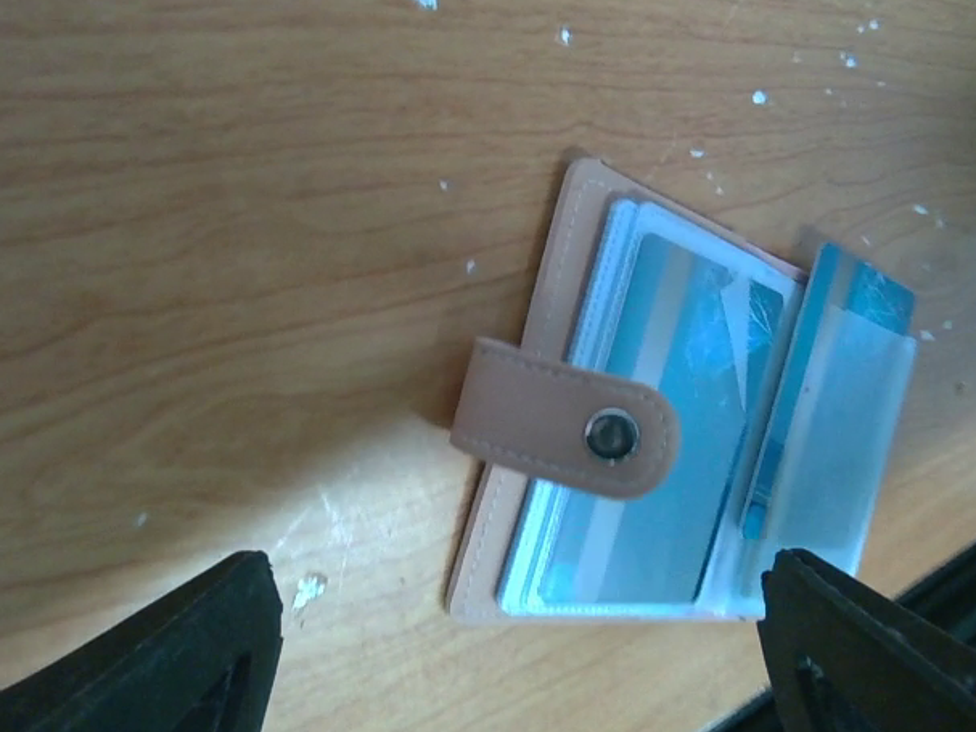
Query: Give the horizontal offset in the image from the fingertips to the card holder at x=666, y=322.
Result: 0.034 m right, more or less.
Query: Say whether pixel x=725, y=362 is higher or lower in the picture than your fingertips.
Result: In the picture, pixel x=725, y=362 appears higher than the fingertips.
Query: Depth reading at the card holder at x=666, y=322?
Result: That's 0.146 m.
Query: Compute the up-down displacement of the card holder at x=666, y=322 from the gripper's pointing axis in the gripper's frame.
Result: That's 0.018 m up, gripper frame.
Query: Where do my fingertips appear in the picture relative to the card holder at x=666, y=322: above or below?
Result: In the picture, the fingertips are below the card holder at x=666, y=322.
